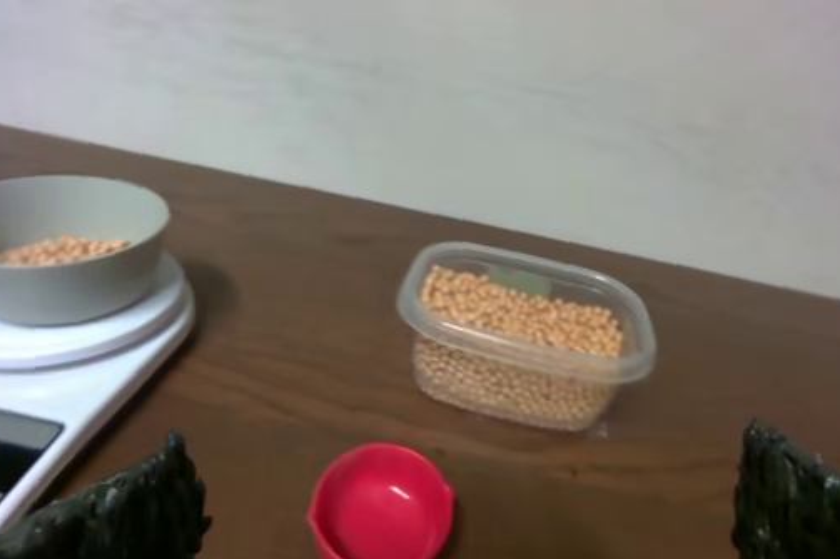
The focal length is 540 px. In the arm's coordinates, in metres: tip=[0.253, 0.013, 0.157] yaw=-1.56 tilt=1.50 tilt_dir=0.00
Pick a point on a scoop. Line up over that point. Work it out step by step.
Scoop: pixel (383, 506)
Going straight down, the gripper lands: below the picture
Gap right in the picture ≈ -0.017 m
Gap up in the picture ≈ 0.118 m
Picture right, in the arm's axes = (cos(yaw), sin(yaw)) = (cos(-1.56), sin(-1.56)) = (0.011, -1.000)
Picture up, in the arm's axes = (-sin(yaw), cos(yaw)) = (1.000, 0.011)
Move = gap right · picture right + gap up · picture up = -0.017 · (0.011, -1.000) + 0.118 · (1.000, 0.011) = (0.118, 0.018) m
Target = tip + move = (0.253, 0.013) + (0.118, 0.018) = (0.371, 0.031) m
Distance to move = √(0.118² + 0.018²) = 0.119 m
Lined up to begin with (within 0.02 m)? 0.119 ≥ 0.02, so no
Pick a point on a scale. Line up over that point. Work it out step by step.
Scale: pixel (30, 384)
Going straight down, the gripper lands: below the picture
Gap right in the picture ≈ -0.207 m
Gap up in the picture ≈ 0.155 m
Picture right, in the arm's axes = (cos(yaw), sin(yaw)) = (cos(-1.56), sin(-1.56)) = (0.011, -1.000)
Picture up, in the arm's axes = (-sin(yaw), cos(yaw)) = (1.000, 0.011)
Move = gap right · picture right + gap up · picture up = -0.207 · (0.011, -1.000) + 0.155 · (1.000, 0.011) = (0.153, 0.209) m
Target = tip + move = (0.253, 0.013) + (0.153, 0.209) = (0.406, 0.222) m
Distance to move = √(0.153² + 0.209²) = 0.259 m
Lined up to begin with (within 0.02 m)? 0.259 ≥ 0.02, so no
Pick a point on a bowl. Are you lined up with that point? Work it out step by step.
Bowl: pixel (7, 214)
Going straight down, the gripper lands: below the picture
Gap right in the picture ≈ -0.269 m
Gap up in the picture ≈ 0.244 m
Picture right, in the arm's axes = (cos(yaw), sin(yaw)) = (cos(-1.56), sin(-1.56)) = (0.011, -1.000)
Picture up, in the arm's axes = (-sin(yaw), cos(yaw)) = (1.000, 0.011)
Move = gap right · picture right + gap up · picture up = -0.269 · (0.011, -1.000) + 0.244 · (1.000, 0.011) = (0.241, 0.272) m
Target = tip + move = (0.253, 0.013) + (0.241, 0.272) = (0.494, 0.285) m
Distance to move = √(0.241² + 0.272²) = 0.363 m
Lined up (within 0.02 m)? 0.363 ≥ 0.02, so no
